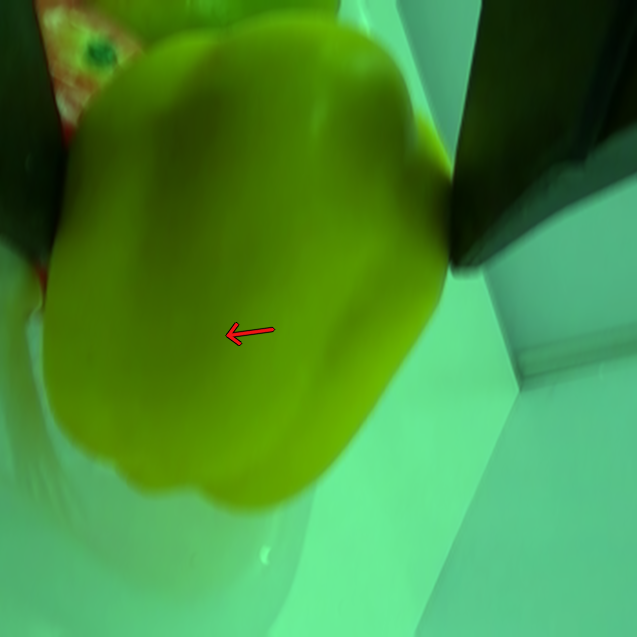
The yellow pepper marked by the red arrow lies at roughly 106 millimeters from the camera.
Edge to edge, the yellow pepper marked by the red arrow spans 66 millimeters.
